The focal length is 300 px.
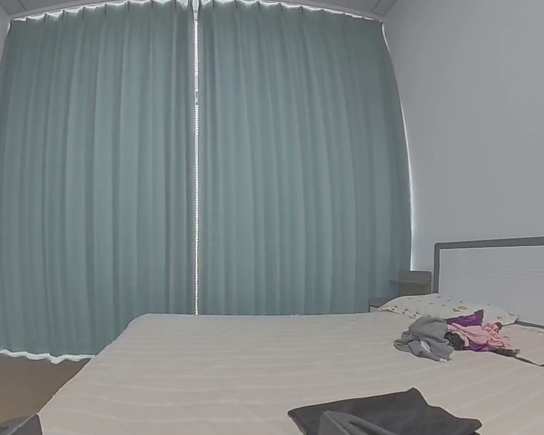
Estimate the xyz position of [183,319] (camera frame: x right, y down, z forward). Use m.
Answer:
(-0.455, 0.537, 1.496)

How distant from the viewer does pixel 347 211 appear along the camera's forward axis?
2.316m

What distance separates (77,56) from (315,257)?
2.376 meters

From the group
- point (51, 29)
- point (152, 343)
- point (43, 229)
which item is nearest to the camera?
point (152, 343)

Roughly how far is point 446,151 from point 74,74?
107.48 inches

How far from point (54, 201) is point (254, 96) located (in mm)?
1642

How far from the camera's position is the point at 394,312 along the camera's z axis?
6.018 feet

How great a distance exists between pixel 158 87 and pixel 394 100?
6.246ft

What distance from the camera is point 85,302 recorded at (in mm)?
1758

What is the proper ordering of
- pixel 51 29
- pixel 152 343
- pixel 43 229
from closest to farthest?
1. pixel 152 343
2. pixel 43 229
3. pixel 51 29

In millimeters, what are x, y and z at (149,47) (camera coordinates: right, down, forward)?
(-848, -1349, 2105)

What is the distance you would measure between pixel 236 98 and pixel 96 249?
4.841ft

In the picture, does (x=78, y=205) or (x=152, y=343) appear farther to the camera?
(x=78, y=205)

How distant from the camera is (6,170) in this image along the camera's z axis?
170.2cm

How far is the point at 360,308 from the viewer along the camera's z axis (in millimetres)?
2293

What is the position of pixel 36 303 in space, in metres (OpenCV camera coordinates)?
(-1.647, 0.573, 1.652)

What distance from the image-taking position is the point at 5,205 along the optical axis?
1668 millimetres

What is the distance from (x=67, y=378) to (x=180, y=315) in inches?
33.07

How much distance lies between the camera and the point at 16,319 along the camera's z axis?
158.7 centimetres

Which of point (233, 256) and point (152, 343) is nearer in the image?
point (152, 343)

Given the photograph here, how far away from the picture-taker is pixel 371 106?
8.225 ft

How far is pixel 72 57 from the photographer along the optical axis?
1951mm
